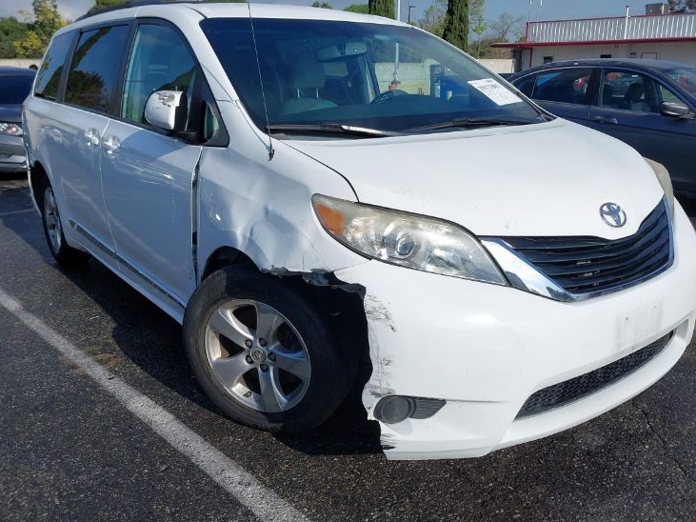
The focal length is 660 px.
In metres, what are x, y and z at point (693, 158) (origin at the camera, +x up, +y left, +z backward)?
(1.03, -3.48, -6.64)

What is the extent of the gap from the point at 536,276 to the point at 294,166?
92cm

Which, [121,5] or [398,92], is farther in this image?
[121,5]

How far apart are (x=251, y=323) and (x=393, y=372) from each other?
78cm

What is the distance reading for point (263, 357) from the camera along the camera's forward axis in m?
2.56

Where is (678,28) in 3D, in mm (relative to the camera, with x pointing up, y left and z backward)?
(11923, -16919, -33762)

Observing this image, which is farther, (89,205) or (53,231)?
(53,231)

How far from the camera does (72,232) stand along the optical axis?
4485 mm

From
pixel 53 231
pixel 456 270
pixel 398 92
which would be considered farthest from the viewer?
pixel 53 231

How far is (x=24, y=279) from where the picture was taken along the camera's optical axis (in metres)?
4.95

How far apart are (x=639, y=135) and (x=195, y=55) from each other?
17.9ft

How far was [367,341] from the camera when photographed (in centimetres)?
214

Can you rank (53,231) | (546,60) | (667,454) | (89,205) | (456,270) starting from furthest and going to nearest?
1. (546,60)
2. (53,231)
3. (89,205)
4. (667,454)
5. (456,270)

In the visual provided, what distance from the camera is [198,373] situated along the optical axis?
9.17 feet

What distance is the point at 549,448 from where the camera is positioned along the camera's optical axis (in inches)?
106

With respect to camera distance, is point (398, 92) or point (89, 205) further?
point (89, 205)

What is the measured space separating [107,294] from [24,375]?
49.0 inches

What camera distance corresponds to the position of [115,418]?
296 cm

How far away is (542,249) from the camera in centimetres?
220

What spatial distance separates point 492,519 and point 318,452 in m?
0.74

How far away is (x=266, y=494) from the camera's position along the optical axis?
7.94 ft

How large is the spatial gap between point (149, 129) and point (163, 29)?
533 millimetres

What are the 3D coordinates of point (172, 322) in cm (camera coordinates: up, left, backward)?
(-38, 108, -406)
